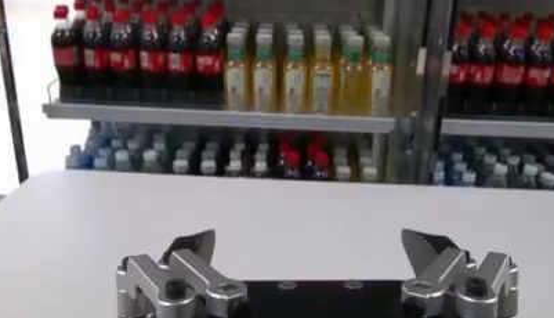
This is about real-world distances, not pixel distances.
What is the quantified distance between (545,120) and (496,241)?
791 mm

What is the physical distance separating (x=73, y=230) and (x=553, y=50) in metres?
1.149

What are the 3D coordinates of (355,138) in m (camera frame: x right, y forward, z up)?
(0.240, 1.386, 0.062)

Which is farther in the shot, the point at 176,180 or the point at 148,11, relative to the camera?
the point at 148,11

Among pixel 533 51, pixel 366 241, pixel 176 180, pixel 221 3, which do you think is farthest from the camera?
pixel 221 3

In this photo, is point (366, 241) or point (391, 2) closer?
point (366, 241)

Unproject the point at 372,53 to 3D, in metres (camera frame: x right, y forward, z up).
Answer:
(0.239, 1.124, 0.265)

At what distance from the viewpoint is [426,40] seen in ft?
3.208

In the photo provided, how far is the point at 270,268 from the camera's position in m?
0.465

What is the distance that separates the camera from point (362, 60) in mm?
1124

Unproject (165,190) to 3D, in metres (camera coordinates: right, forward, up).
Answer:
(-0.146, 0.601, -0.040)

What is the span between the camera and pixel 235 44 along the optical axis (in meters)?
1.101

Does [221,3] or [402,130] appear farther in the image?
[221,3]

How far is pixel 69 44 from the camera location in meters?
1.105

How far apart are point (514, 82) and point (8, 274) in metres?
1.131

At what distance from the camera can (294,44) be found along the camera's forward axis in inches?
43.49

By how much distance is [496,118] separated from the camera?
1.149 metres

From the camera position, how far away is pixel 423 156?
1069 millimetres

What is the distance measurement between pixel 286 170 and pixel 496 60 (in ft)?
1.981

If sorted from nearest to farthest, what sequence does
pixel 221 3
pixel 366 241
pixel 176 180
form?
pixel 366 241 → pixel 176 180 → pixel 221 3

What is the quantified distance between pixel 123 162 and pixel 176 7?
1.466 ft

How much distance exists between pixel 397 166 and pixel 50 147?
143.0 cm

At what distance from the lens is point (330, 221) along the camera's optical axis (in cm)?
54.5
